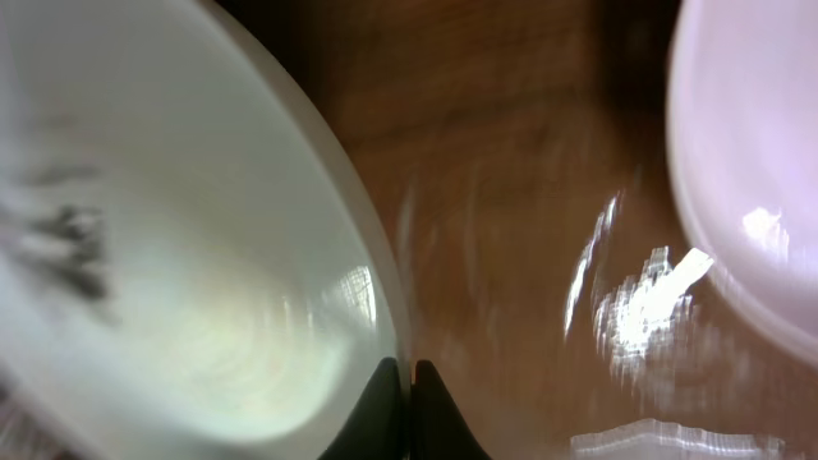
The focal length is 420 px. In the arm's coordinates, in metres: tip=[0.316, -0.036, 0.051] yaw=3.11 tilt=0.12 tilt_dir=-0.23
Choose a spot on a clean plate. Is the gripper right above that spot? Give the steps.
Clean plate: at (754, 166)
Where the gripper would land: (424, 264)
Gap right in the picture ≈ 0.095 m
Gap up in the picture ≈ 0.040 m
Picture right, in the arm's axes = (cos(yaw), sin(yaw)) = (cos(3.11), sin(3.11)) = (-1.000, 0.032)
Picture up, in the arm's axes = (-sin(yaw), cos(yaw)) = (-0.032, -1.000)
Move = gap right × picture right + gap up × picture up = 0.095 × (-1.000, 0.032) + 0.040 × (-0.032, -1.000) = (-0.096, -0.037) m
New position = tip + move = (0.316, -0.036) + (-0.096, -0.037) = (0.220, -0.073) m
Length of the move = √((-0.096)² + (-0.037)²) = 0.103 m
Lined up (within 0.02 m)? 0.103 ≥ 0.02, so no
